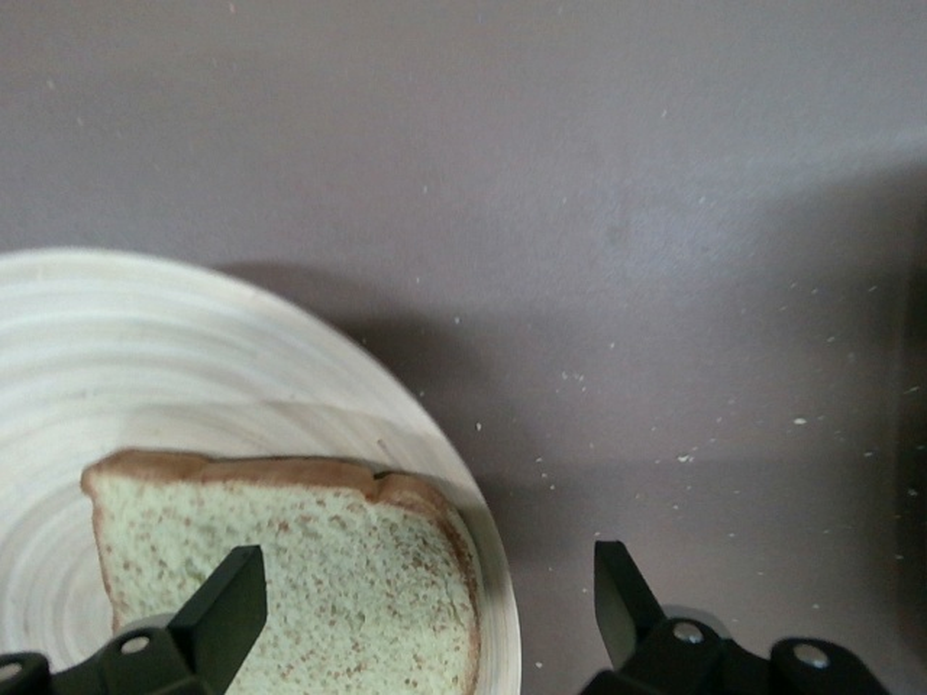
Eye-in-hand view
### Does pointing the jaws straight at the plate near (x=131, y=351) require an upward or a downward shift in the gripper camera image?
up

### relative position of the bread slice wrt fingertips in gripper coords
left by 22 millimeters, down by 18 millimeters and forward by 26 millimeters

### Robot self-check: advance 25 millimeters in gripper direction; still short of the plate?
yes

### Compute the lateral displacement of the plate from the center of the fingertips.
left by 114 millimeters

